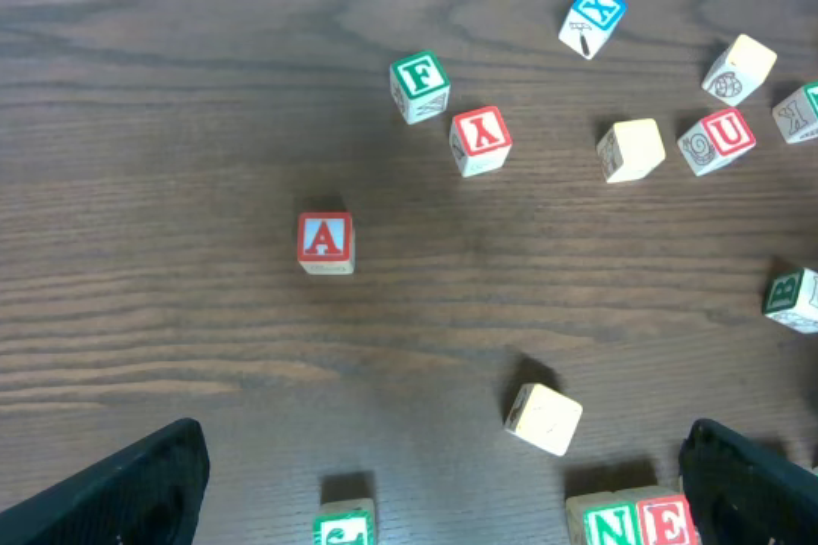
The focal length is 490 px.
Operator: Is the block seen at (742, 67) less than 50 cm from the gripper's fingertips?
Robot: Yes.
Operator: Is the pale cube seen at (630, 151) less than 10 cm from the gripper's fingertips?
Robot: No.
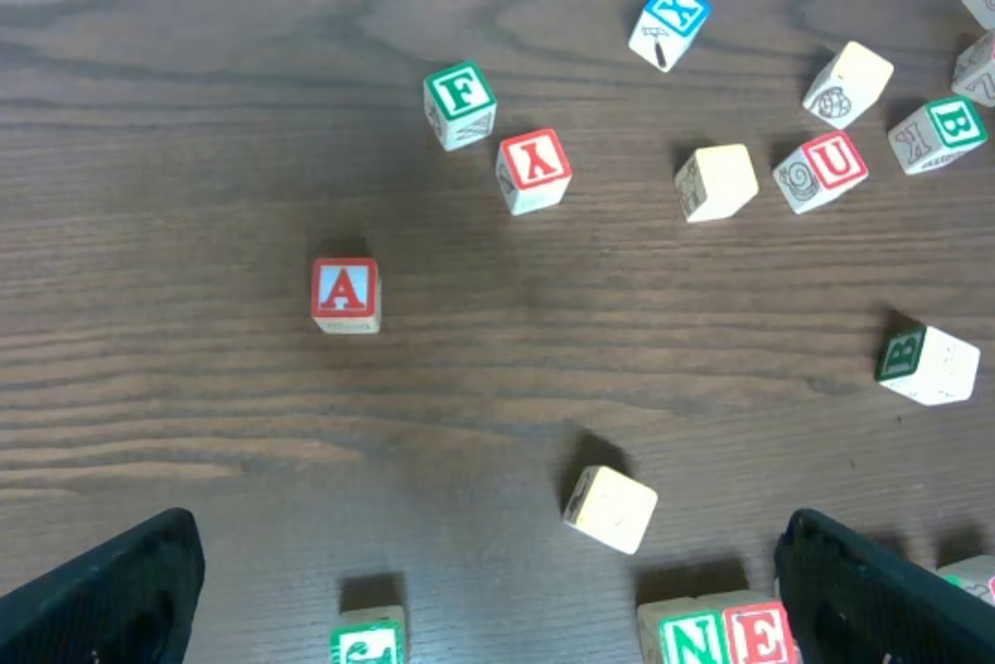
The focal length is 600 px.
Operator: Is the block seen at (614, 500) less than 10 cm from the gripper's fingertips?
Robot: No.
Operator: Is the pale cube seen at (929, 362) less than 74 cm from the gripper's fingertips?
Robot: Yes.
